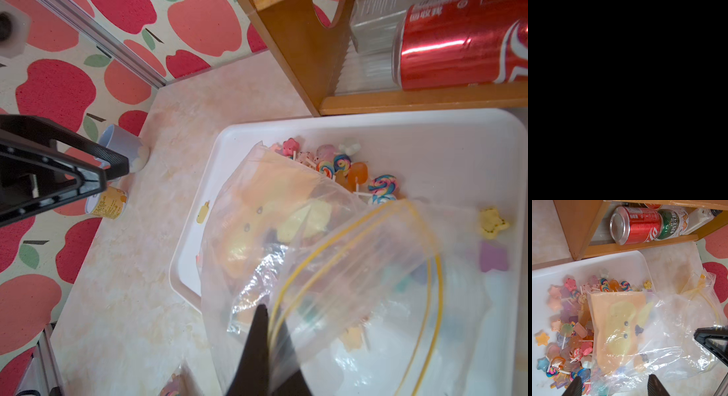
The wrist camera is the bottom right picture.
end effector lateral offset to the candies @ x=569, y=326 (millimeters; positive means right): -78
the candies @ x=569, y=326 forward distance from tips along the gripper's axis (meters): 0.128
